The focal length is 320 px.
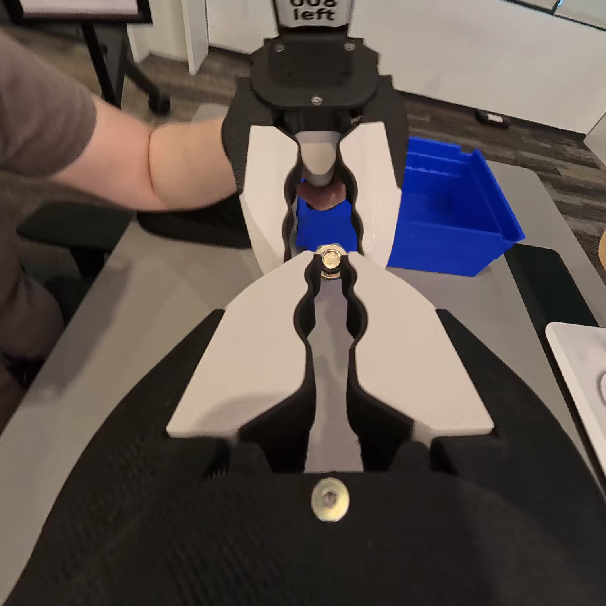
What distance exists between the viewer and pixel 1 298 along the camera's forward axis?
1.196ft

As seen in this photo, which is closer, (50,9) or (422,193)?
(422,193)

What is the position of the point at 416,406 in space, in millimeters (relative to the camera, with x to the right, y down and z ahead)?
(25, 21, 69)

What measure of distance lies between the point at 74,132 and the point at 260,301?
1.133 feet

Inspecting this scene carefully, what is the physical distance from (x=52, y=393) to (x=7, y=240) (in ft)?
0.543

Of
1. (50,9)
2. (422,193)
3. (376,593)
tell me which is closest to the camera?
(376,593)

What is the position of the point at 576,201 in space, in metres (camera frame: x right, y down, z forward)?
(1.928, -0.720, 2.018)

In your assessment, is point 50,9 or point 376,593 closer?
point 376,593

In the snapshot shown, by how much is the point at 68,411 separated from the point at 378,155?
1.126 ft

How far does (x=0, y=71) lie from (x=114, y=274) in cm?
20.4

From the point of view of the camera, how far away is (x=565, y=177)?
7.122 ft

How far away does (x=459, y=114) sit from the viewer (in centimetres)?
250.1

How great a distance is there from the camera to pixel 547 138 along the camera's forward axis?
2528mm

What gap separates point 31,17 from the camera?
628 millimetres

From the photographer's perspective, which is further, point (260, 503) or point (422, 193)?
point (422, 193)

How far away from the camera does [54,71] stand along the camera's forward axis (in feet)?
1.015

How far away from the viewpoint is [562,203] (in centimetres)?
196.9

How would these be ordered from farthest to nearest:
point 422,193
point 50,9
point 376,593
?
1. point 50,9
2. point 422,193
3. point 376,593

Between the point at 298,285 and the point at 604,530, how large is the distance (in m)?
0.085

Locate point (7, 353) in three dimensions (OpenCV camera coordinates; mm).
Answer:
(-295, 46, 370)

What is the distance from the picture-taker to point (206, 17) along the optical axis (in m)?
2.197

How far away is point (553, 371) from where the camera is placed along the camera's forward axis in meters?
0.405

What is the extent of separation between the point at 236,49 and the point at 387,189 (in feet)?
9.675
